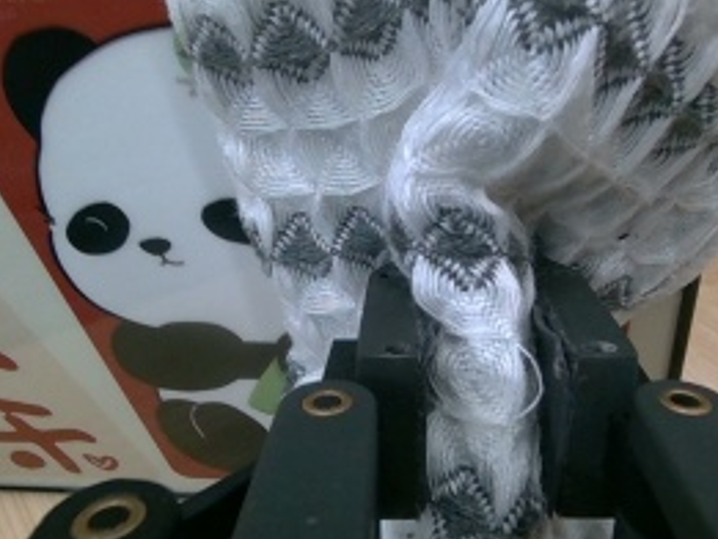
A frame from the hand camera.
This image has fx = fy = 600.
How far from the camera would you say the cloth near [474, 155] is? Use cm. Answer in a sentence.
I'd say 7.1 centimetres.

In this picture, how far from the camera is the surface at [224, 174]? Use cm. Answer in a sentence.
It's roughly 11.9 centimetres from the lens.

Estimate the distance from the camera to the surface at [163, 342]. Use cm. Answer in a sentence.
I'd say 16.1 centimetres.

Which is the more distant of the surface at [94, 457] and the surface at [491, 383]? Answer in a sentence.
The surface at [94, 457] lies farther out.

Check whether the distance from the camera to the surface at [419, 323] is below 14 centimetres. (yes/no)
Yes.

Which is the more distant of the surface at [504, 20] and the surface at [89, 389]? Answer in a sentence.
That's the surface at [89, 389].

